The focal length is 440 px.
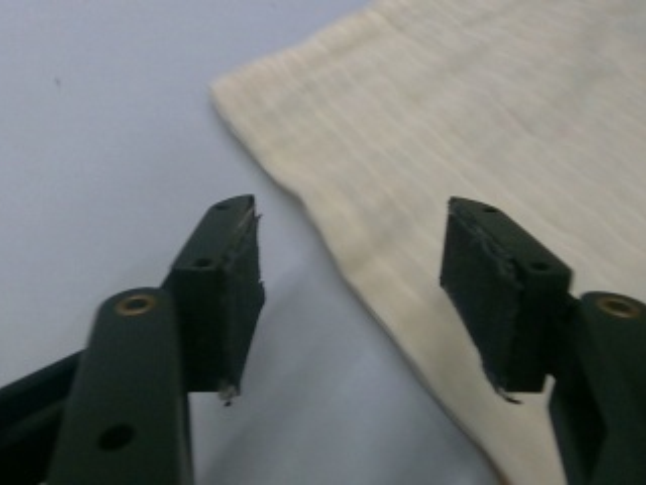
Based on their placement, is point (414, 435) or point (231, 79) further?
point (231, 79)

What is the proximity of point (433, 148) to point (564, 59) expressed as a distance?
0.248ft

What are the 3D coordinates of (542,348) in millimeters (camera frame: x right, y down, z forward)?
(40, 19, 79)

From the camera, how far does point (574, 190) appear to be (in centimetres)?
15.0

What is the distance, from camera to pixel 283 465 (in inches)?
4.35

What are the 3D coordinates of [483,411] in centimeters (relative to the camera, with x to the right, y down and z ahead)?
(4.3, 4.5, 11.7)

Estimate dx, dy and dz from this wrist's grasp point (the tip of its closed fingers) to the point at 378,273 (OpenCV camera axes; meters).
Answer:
(0.007, 0.002, 0.021)

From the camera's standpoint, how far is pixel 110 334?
66 millimetres

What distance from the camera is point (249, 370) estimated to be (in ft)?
0.40

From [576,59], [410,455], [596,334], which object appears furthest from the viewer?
[576,59]

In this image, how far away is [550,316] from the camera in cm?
7.7

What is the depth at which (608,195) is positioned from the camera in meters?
0.15

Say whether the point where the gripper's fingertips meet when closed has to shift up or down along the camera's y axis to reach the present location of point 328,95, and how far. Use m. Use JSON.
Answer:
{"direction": "up", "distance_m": 0.063}

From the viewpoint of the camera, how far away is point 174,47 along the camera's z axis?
0.583 feet

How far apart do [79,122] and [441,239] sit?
0.14 meters

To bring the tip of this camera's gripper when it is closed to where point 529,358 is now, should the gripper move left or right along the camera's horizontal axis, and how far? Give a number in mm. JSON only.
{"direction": "right", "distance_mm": 28}

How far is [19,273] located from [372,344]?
0.356 feet

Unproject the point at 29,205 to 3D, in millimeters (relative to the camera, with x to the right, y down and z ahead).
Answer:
(-97, -12, 143)

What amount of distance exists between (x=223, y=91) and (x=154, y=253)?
0.07 m

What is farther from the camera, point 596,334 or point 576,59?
point 576,59

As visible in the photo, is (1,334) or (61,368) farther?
(1,334)

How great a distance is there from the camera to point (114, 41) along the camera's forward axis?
7.05 inches

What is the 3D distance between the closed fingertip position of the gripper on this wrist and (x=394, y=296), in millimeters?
23

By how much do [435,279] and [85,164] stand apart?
124 millimetres

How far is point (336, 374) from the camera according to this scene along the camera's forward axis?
12.1 cm

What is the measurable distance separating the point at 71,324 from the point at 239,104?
95 mm

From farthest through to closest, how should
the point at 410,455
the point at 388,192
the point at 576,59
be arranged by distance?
the point at 576,59, the point at 388,192, the point at 410,455
